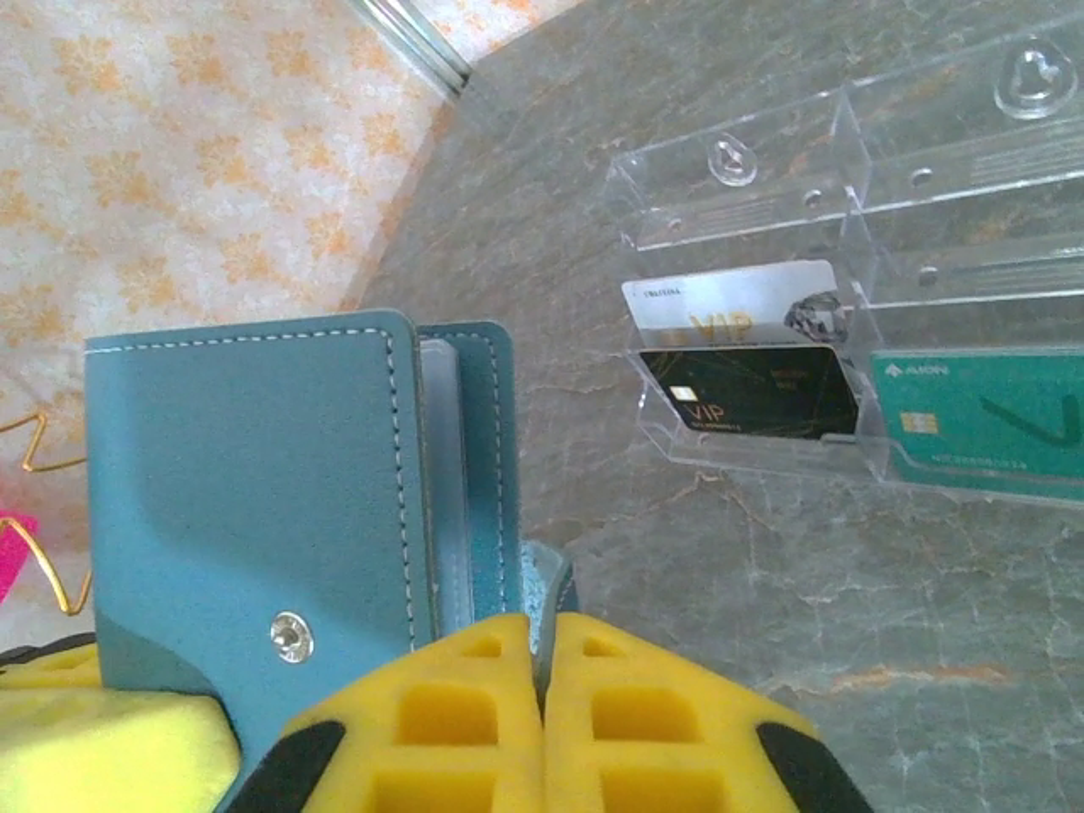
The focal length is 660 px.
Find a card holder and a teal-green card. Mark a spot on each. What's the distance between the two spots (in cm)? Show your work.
Card holder: pixel (261, 492), depth ≈ 10.8 cm
Teal-green card: pixel (976, 419), depth ≈ 20.8 cm
Gap across the image ≈ 18.2 cm
Depth gap = 20.8 - 10.8 = 10.0 cm
Straight-line distance = √(gap across the image² + depth gap²) = √(18.2² + 10.0²) = 20.8 cm
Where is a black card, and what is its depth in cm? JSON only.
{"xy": [739, 390], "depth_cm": 27.1}
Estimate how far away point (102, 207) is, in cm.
58.7
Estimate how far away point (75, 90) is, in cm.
57.0
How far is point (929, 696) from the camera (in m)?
0.21
